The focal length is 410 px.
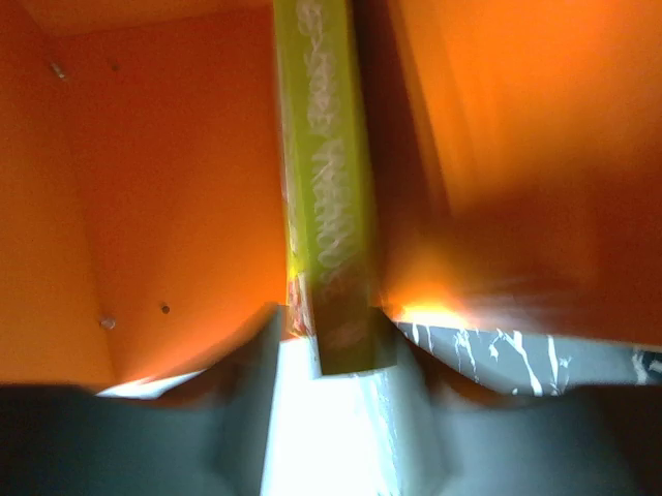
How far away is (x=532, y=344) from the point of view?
0.414 feet

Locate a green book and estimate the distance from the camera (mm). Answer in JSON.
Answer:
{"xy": [326, 155], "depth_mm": 125}

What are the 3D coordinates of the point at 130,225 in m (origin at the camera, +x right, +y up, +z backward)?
(-0.123, 0.016, -0.243)

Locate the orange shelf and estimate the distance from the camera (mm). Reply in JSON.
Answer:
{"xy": [155, 207], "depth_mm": 246}

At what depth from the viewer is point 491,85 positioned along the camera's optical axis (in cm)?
9.8

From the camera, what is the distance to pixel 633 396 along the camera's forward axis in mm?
33

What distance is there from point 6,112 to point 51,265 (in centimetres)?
7.8

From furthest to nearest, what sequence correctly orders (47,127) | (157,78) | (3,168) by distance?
(157,78)
(47,127)
(3,168)

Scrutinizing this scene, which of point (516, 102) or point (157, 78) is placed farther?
point (157, 78)

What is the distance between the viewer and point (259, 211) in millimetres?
255

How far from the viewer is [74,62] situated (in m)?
0.244

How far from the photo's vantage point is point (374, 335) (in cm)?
12.2

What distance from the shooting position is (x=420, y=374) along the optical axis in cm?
7.9

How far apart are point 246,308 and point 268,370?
16.1 centimetres

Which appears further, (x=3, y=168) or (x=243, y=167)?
(x=243, y=167)

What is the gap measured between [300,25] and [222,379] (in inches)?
4.22

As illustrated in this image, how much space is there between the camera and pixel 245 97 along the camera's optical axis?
0.255 meters

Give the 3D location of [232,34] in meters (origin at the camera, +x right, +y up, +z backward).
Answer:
(-0.065, 0.138, -0.254)

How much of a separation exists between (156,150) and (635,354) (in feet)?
0.828
